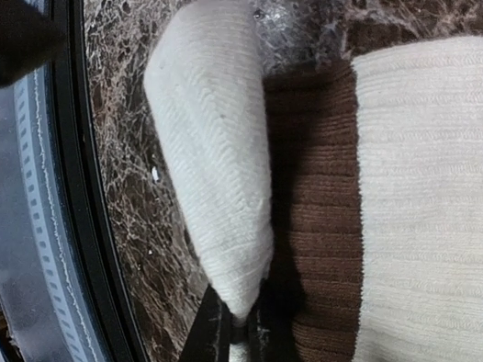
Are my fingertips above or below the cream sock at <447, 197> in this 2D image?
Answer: In the 2D image, the fingertips are below the cream sock at <447, 197>.
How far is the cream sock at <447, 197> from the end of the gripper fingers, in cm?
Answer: It measures 5.7 cm.
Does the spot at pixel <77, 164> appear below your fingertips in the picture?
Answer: No.
